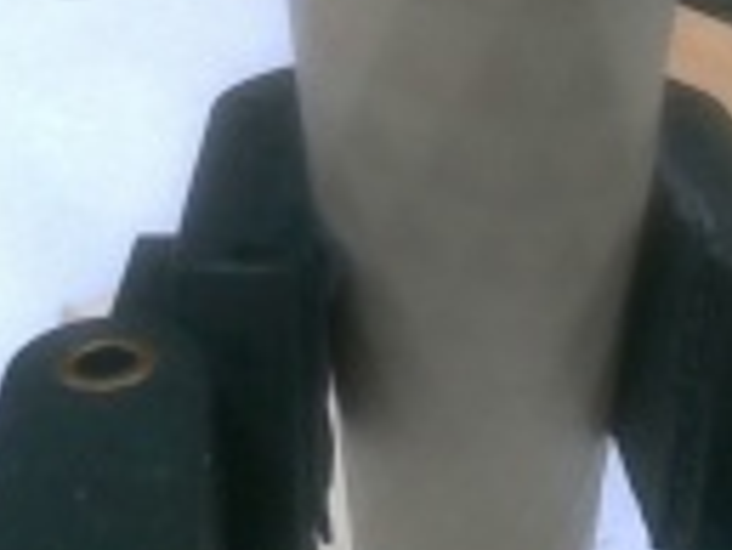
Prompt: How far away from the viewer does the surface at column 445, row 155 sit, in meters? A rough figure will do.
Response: 0.07m

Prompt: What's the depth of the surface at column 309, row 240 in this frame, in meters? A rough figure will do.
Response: 0.08m

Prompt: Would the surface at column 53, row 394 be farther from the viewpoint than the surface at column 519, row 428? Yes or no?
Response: No

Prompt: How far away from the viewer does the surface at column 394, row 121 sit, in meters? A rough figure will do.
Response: 0.07m

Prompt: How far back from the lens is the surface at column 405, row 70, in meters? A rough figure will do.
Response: 0.07m

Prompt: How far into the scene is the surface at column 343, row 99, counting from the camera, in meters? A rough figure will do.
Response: 0.08m

